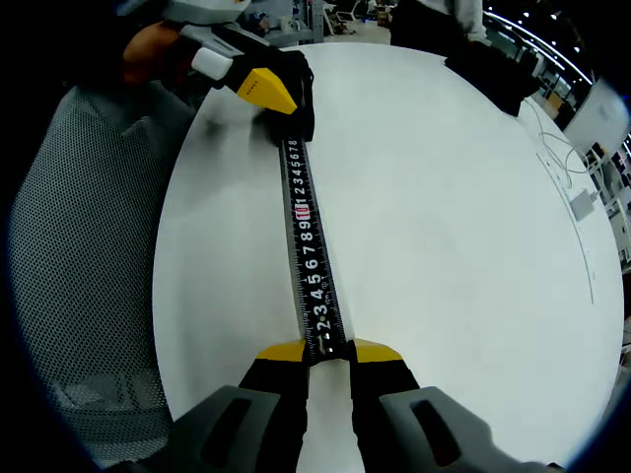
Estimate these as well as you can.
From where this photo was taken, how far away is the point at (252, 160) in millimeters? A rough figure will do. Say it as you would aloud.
One hundred eighty-seven millimetres

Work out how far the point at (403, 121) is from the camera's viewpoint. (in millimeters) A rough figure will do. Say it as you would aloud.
Two hundred nine millimetres

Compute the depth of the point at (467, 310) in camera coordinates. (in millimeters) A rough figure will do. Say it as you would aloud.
One hundred thirty-one millimetres

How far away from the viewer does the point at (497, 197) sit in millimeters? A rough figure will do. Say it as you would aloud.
One hundred sixty-nine millimetres

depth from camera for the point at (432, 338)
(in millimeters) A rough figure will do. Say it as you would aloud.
One hundred twenty-five millimetres

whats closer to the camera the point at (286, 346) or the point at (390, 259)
The point at (286, 346)

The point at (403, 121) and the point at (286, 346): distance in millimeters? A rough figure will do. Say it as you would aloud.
Two hundred fifty-five millimetres

